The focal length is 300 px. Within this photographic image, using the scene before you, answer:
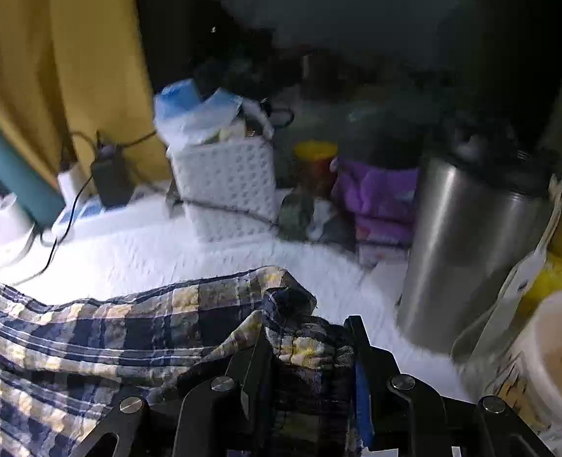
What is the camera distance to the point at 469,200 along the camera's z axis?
0.374 ft

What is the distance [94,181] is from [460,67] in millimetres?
497

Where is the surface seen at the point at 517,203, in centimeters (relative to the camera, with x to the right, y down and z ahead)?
(9.7, -1.2, 9.6)

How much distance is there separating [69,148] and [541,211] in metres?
0.497

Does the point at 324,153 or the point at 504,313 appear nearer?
the point at 504,313

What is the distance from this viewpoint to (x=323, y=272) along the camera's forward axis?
264 millimetres

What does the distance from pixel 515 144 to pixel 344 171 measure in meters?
0.207

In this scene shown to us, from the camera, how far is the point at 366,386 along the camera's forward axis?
71 mm

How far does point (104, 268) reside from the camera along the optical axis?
29.6 centimetres

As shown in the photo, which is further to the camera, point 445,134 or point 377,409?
point 445,134

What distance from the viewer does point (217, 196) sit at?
0.912 ft

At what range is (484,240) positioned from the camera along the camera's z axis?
0.117 metres

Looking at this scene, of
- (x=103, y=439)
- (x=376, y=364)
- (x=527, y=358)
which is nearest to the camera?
(x=103, y=439)

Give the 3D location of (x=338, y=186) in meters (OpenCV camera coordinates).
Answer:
(0.059, -0.044, 0.307)

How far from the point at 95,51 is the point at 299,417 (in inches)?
14.73

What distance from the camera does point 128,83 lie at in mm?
283

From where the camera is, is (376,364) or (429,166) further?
(429,166)

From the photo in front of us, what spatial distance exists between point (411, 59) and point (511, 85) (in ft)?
0.561

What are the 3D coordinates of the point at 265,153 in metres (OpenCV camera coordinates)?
(-0.014, -0.068, 0.266)

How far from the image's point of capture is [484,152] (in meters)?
0.098

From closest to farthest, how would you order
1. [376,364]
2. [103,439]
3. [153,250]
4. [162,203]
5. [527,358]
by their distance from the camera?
[103,439], [376,364], [527,358], [153,250], [162,203]

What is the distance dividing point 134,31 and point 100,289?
0.901 ft

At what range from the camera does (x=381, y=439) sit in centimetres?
5.5
